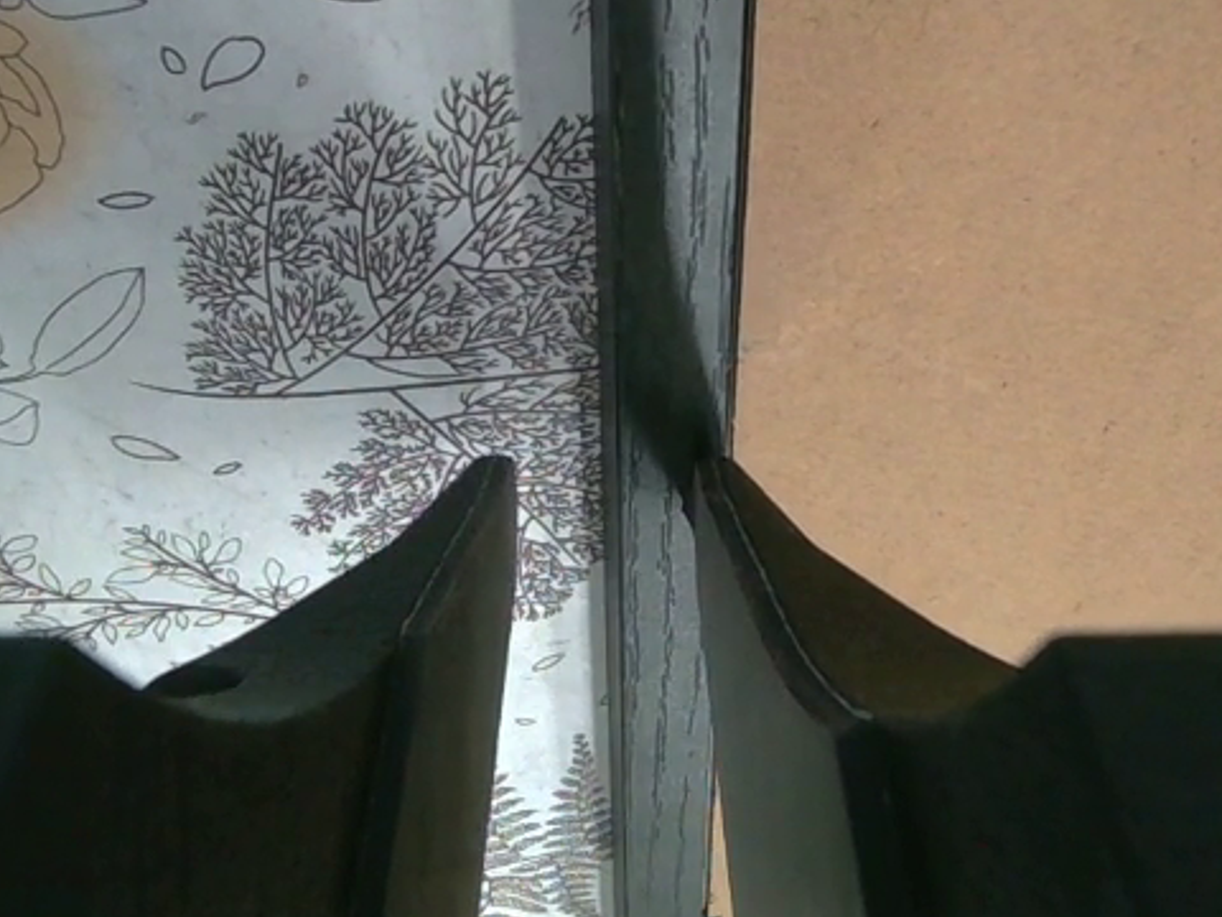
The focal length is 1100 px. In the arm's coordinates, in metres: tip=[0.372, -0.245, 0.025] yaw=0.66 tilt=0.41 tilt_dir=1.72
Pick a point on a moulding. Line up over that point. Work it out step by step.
Moulding: at (660, 90)
Spot straight below the gripper: (596, 423)
Gap right in the image ≈ 0.009 m
Gap up in the image ≈ 0.050 m
Image right, in the arm's axes = (cos(yaw), sin(yaw)) = (cos(0.66), sin(0.66)) = (0.790, 0.613)
Image up, in the arm's axes = (-sin(yaw), cos(yaw)) = (-0.613, 0.790)
Move = gap right * image right + gap up * image up = 0.009 * (0.790, 0.613) + 0.050 * (-0.613, 0.790) = (-0.024, 0.045) m
Target = tip + move = (0.372, -0.245) + (-0.024, 0.045) = (0.348, -0.200) m
Distance to move = sqrt((-0.024)^2 + 0.045^2) = 0.051 m
Already lined up (within 0.02 m)? 0.051 >= 0.02, so no
